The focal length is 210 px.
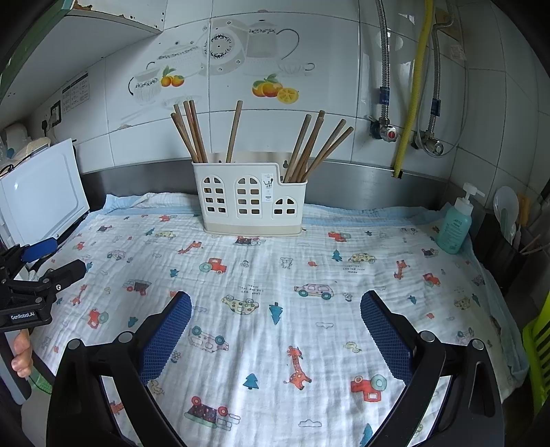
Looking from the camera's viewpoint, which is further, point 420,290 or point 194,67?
point 194,67

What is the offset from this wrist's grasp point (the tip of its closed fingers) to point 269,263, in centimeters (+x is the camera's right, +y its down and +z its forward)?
(-0.9, 1.0, 20.4)

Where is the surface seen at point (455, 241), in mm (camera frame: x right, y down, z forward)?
(397, 17, 338)

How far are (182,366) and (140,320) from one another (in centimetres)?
9.5

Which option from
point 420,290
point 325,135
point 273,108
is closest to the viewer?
point 420,290

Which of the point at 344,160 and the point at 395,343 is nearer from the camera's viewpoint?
the point at 395,343

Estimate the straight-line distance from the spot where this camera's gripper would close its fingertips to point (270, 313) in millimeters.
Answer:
142

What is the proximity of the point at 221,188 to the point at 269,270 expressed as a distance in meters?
0.156

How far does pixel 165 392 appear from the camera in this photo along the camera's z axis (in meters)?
0.158

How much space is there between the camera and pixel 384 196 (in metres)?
0.470

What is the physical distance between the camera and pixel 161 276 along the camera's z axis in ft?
0.983

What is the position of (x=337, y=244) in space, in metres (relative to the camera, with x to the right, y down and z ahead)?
(0.115, 0.020, 0.377)

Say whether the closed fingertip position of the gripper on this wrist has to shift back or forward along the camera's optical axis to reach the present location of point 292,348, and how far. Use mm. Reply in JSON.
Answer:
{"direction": "forward", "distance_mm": 88}

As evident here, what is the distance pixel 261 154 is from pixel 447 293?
420 millimetres

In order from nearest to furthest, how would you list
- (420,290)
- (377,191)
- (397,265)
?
(420,290) → (397,265) → (377,191)

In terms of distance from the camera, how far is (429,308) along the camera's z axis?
24.4 cm

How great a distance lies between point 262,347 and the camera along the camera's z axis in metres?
0.218

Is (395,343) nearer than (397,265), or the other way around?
(395,343)

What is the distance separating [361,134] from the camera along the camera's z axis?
41.7cm

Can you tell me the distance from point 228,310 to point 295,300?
9.1 cm

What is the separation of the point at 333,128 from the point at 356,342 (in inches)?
16.38

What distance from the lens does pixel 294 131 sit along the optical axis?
1.401 feet

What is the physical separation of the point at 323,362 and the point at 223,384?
11.3 cm

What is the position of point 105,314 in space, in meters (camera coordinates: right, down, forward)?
(-0.251, 0.120, 0.224)

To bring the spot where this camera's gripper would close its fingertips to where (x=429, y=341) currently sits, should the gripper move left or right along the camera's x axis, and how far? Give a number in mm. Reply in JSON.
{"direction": "right", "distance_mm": 59}

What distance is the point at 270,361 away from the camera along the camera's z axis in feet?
0.669

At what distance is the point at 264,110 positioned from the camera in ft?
1.322
